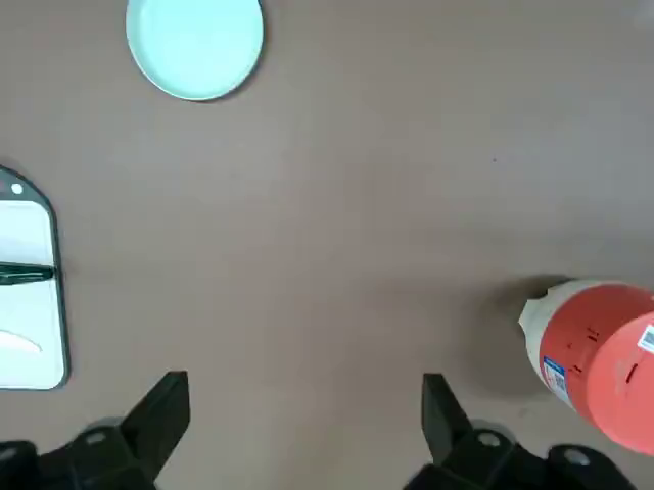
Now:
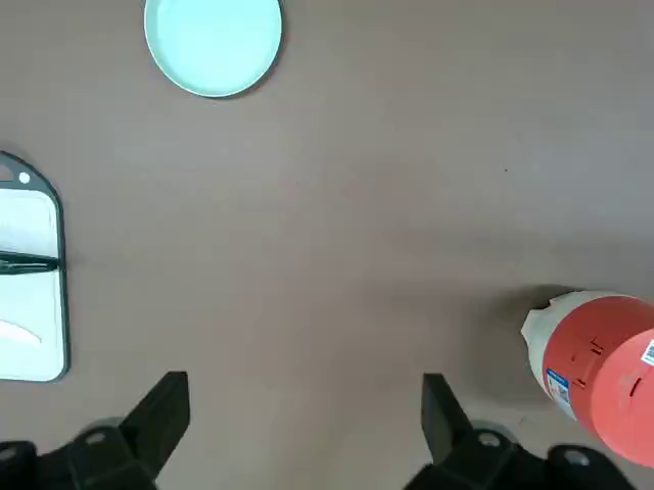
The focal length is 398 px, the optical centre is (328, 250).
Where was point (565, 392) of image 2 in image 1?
[561, 380]
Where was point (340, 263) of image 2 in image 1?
[333, 261]
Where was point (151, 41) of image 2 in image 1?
[134, 45]
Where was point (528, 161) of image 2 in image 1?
[518, 150]
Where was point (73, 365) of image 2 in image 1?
[72, 373]
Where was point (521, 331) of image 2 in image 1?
[518, 321]
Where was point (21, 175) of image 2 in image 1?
[15, 186]
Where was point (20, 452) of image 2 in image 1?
on the gripper
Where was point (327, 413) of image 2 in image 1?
[327, 412]
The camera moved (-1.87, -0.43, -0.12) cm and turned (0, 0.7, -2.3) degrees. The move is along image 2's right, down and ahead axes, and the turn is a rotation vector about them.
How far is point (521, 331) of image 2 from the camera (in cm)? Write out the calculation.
Same point in image 1: (518, 321)
Lens distortion: small
Without the rotation = (518, 321) rotated by (0, -0.7, 2.3) degrees = (509, 328)
Parallax in x = 509 - 521 = -12 px
Pixels from centre = 509 - 328 = 181 px
Depth = (focal length * move right - pixels from centre * move ahead) / parallax = (398 * (-1.87) - 181 * (-0.12)) / (-12) = (-744.26 - (-21.72)) / (-12) = -722.54 / (-12) = 60.2 cm
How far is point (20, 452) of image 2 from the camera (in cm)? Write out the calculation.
Same point in image 1: it moves with the camera, so can't triangulate
Depth by eye: about 9.2 cm
